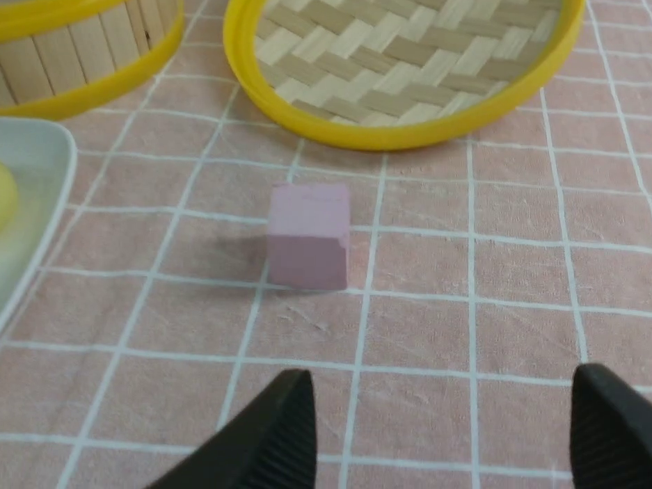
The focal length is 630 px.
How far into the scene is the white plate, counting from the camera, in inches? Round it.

I'd estimate 12 in.

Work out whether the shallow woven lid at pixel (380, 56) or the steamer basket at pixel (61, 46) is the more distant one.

My answer is the shallow woven lid.

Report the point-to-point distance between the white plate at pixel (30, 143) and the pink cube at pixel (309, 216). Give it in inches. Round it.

Estimated: 6 in.

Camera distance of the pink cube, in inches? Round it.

Approximately 11 in.

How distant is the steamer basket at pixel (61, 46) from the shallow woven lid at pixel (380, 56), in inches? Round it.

Around 7 in, point to point.

